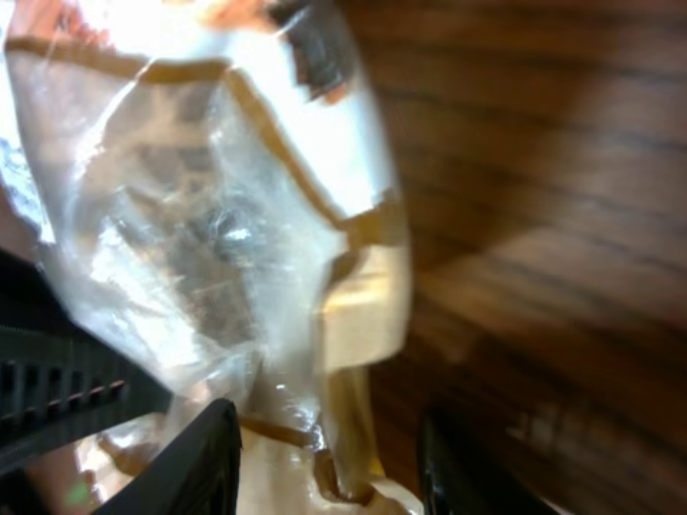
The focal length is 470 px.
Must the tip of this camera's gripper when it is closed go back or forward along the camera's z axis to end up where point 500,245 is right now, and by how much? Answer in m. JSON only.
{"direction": "back", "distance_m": 0.021}

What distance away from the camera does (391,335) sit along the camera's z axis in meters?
0.09

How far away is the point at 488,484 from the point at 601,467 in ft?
0.09

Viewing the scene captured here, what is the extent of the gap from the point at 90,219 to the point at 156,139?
0.03m

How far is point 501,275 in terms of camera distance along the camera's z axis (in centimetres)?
7.6

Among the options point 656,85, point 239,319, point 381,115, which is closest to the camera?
point 656,85

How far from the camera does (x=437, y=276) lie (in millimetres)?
83

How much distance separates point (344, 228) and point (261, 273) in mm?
24

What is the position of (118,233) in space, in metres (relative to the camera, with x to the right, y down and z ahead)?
(-0.058, -0.006, 0.119)

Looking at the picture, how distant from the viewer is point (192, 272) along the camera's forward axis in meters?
0.11

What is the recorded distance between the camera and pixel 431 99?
0.07 metres

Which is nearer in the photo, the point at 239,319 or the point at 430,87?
the point at 430,87

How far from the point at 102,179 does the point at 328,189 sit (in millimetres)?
68

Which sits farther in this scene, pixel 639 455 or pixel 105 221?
pixel 105 221

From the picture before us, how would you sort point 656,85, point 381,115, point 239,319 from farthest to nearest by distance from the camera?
point 239,319 → point 381,115 → point 656,85

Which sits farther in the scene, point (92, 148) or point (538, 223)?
point (92, 148)

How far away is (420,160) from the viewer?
79 mm

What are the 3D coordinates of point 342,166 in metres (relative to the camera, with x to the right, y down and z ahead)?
(0.000, -0.017, 0.086)

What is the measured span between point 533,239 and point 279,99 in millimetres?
52

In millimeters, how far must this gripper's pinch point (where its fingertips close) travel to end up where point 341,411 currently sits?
8

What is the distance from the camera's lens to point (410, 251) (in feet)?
0.28

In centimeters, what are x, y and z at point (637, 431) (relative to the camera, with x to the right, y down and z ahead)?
(4.5, 2.6, 7.0)

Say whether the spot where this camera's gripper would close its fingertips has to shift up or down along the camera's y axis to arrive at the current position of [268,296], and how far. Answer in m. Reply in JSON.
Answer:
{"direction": "up", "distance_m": 0.026}

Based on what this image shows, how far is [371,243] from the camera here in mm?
88

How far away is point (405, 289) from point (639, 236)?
39 millimetres

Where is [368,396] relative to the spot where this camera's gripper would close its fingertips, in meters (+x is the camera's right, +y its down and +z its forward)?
(0.006, -0.003, 0.009)

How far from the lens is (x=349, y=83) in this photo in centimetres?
8.2
